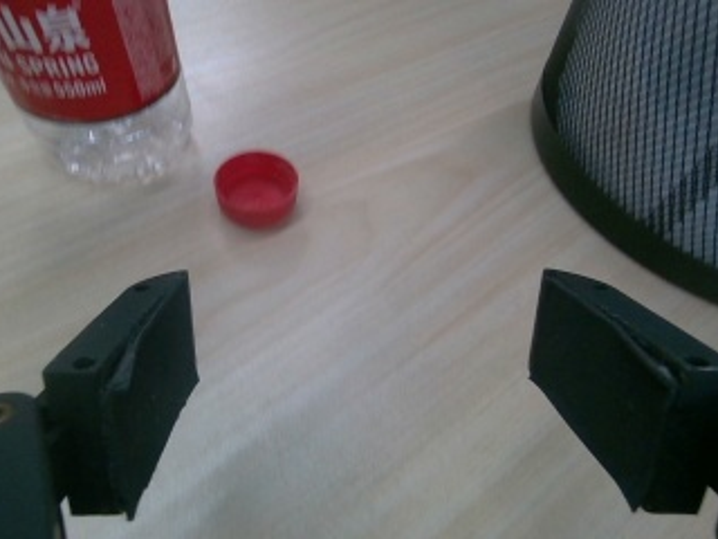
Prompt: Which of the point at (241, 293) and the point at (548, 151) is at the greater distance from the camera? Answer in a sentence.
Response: That's the point at (548, 151).

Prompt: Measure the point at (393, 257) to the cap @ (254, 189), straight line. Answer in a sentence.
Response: It's about 6 cm.

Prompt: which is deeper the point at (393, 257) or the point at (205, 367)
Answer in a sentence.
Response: The point at (393, 257) is deeper.

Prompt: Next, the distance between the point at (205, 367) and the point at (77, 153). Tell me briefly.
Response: ~10 cm

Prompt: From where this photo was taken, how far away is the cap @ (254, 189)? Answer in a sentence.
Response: I'd say 20 cm.

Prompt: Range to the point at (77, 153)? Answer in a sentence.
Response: It's about 17 cm away.

